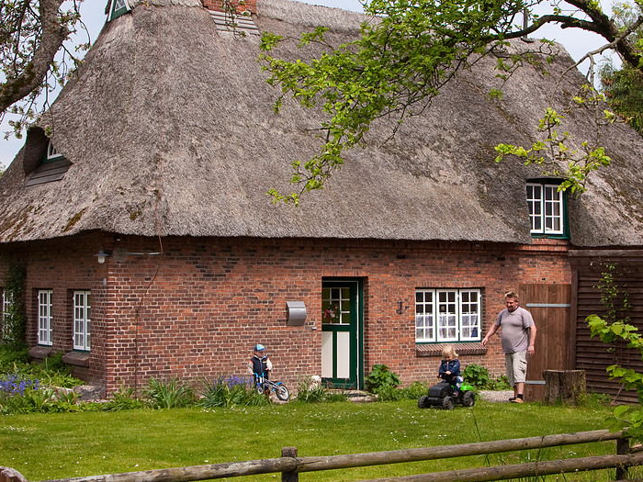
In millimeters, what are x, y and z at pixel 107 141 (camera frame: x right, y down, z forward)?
(-3832, -1782, 15077)

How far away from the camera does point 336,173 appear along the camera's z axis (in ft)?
53.2

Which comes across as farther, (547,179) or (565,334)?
(547,179)

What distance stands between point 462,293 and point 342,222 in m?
3.51

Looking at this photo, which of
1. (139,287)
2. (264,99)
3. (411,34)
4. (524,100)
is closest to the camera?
(411,34)

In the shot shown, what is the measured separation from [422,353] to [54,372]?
6.86 meters

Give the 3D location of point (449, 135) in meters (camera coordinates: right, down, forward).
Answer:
(2.84, -2.34, 18.46)

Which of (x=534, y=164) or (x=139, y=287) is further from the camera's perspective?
(x=534, y=164)

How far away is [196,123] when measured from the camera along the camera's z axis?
50.4 feet

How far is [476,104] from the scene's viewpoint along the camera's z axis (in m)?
19.6

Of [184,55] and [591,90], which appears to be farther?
[184,55]

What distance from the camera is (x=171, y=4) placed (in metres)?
17.5

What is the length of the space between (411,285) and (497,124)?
5.00 meters

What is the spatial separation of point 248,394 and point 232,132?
194 inches

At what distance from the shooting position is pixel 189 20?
682 inches

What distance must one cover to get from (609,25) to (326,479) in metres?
6.15

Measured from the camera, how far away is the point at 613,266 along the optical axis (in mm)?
13447

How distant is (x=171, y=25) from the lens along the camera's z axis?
16.9m

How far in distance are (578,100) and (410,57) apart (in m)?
2.67

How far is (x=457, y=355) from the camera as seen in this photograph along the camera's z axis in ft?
55.1

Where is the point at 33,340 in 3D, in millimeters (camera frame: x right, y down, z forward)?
(-5699, 1962, 16725)

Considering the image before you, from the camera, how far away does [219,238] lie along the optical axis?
14498mm

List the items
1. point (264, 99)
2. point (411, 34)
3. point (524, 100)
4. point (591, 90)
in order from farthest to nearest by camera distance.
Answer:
point (524, 100) > point (264, 99) > point (411, 34) > point (591, 90)
